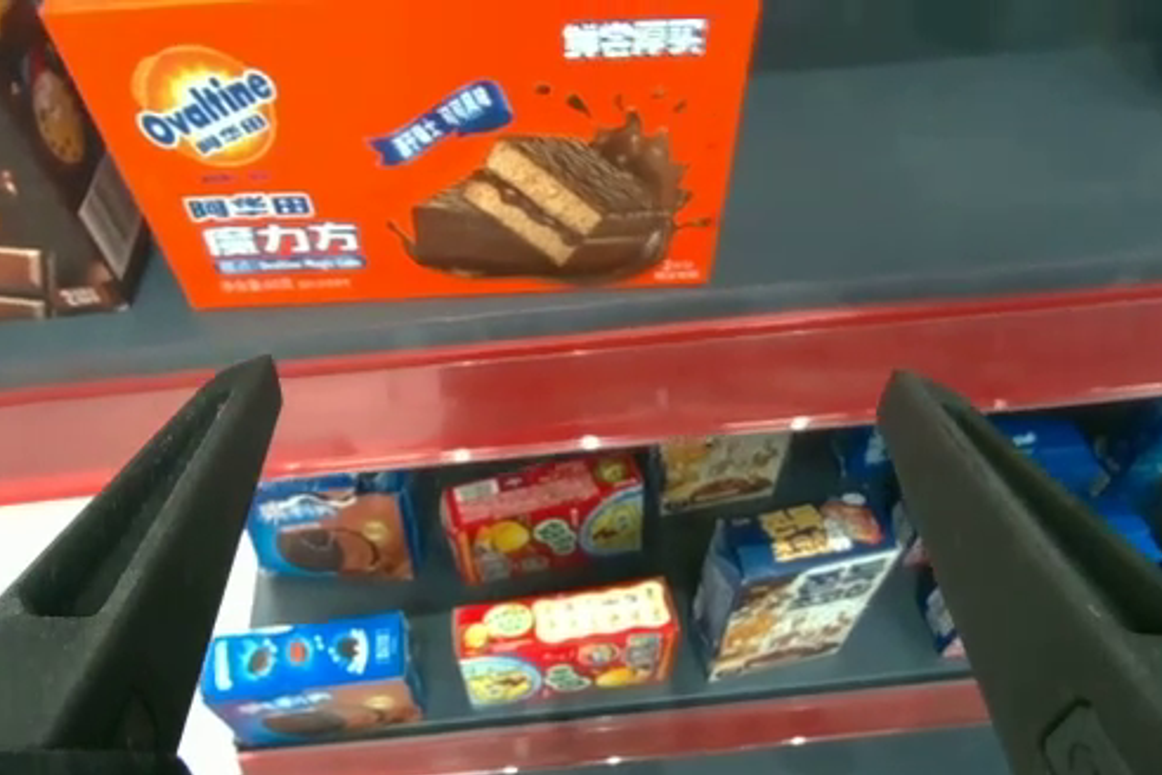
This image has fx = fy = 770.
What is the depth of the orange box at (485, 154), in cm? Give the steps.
True size: about 16.4 cm
Endpoints: (114, 154), (730, 154)
Size in pixels = 730 - 114 = 616 px
Distance = focal length * true size / size in pixels = 770 * 16.4 / 616 = 20.5 cm
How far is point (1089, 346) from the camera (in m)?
0.237
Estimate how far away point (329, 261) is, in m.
0.230
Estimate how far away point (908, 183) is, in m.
0.258
